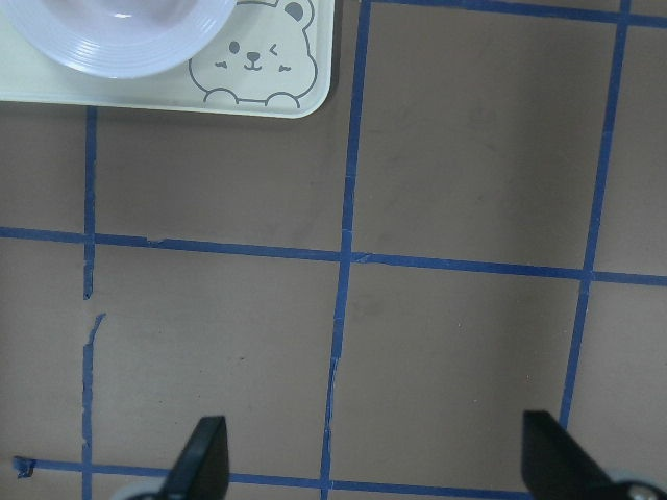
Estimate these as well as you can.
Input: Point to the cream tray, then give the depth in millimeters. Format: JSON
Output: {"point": [157, 94], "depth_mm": 441}
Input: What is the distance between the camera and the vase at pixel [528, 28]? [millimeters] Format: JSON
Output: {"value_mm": null}
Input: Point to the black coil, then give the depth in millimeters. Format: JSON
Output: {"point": null, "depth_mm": null}
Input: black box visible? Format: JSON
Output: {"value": false}
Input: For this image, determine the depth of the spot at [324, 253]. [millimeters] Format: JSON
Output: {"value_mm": 466}
